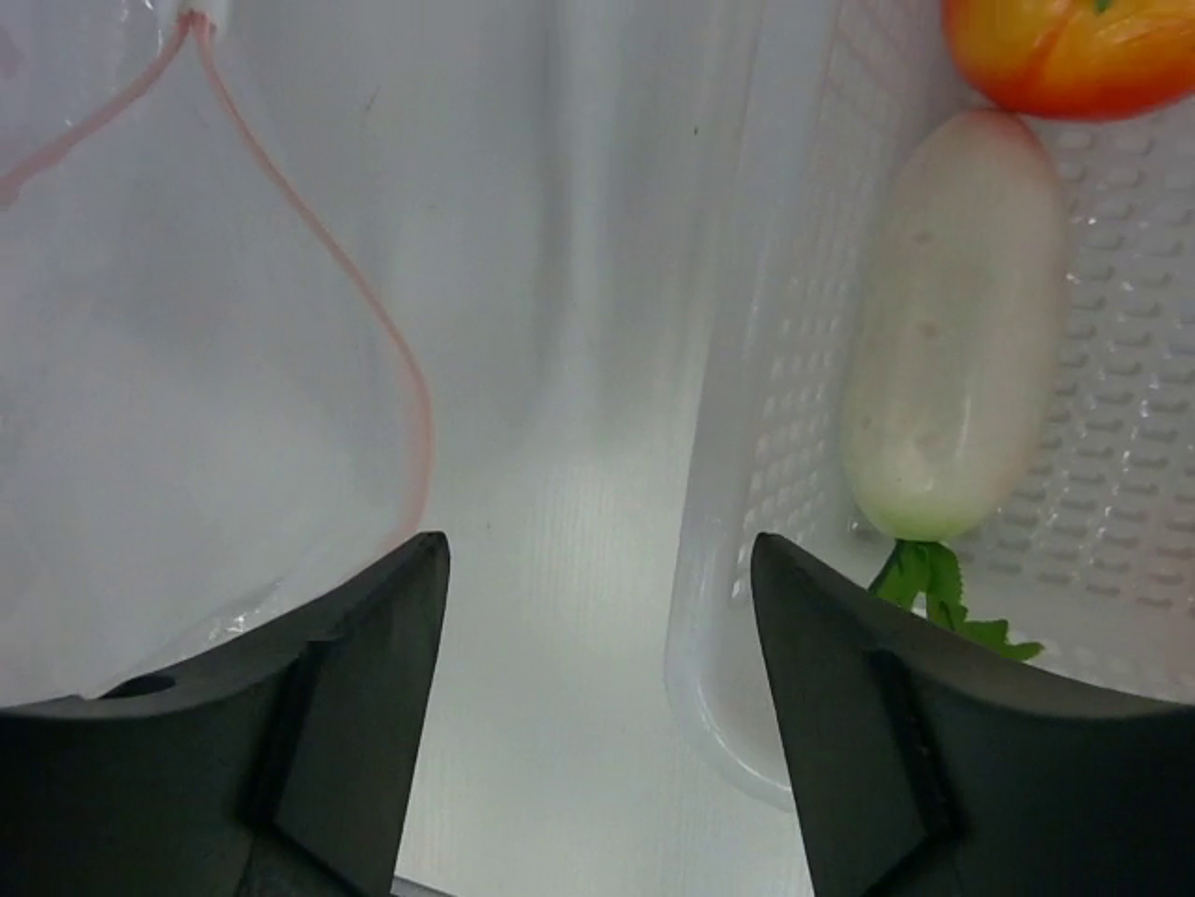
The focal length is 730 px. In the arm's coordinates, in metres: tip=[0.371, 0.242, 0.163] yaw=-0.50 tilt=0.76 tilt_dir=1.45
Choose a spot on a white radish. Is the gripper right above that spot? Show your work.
White radish: at (953, 337)
Where the gripper would land: (725, 444)
Error right in the picture ≈ 0.073 m
Error up in the picture ≈ 0.042 m
Picture right, in the arm's axes = (cos(yaw), sin(yaw)) = (cos(-0.50), sin(-0.50)) = (0.878, -0.479)
Picture up, in the arm's axes = (-sin(yaw), cos(yaw)) = (0.479, 0.878)
Move = error right × picture right + error up × picture up = 0.073 × (0.878, -0.479) + 0.042 × (0.479, 0.878) = (0.084, 0.002) m
Goal = tip + move = (0.371, 0.242) + (0.084, 0.002) = (0.455, 0.244) m
Length of the move = √(0.084² + 0.002²) = 0.084 m
Lined up (within 0.02 m)? 0.084 ≥ 0.02, so no
